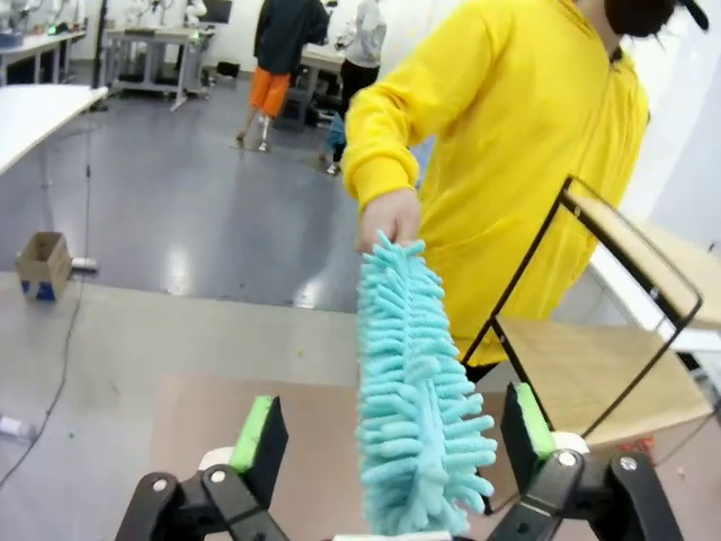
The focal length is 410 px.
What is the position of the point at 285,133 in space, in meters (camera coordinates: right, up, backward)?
(-0.760, 1.437, -3.885)

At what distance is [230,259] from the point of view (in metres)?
2.129

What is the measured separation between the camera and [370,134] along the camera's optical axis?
1.532 feet

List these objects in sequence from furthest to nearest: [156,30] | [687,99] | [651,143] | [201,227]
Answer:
[156,30]
[201,227]
[651,143]
[687,99]

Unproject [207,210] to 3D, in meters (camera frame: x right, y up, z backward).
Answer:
(-0.974, 0.422, -2.447)

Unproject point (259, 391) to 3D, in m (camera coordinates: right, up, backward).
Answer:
(-0.131, -0.148, -0.501)

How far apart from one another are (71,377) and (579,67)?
1.785 meters

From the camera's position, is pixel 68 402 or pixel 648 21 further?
pixel 68 402

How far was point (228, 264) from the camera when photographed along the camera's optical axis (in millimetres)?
2093

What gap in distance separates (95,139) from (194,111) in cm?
128.5

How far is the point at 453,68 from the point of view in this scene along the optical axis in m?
0.503

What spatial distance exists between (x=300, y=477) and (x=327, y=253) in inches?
80.12

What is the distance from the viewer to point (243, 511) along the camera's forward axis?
80mm

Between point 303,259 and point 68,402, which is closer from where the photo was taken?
point 68,402

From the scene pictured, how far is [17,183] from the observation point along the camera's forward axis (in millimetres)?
2111

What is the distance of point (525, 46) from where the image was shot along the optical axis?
1.573 feet

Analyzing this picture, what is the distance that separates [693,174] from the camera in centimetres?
154.8

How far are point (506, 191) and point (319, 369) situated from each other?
4.249 feet

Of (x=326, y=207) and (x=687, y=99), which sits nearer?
(x=687, y=99)

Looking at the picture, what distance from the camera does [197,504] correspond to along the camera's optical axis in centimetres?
8.6

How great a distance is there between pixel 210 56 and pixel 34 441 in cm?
554.4

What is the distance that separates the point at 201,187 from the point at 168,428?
8.264ft

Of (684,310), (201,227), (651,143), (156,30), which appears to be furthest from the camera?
(156,30)
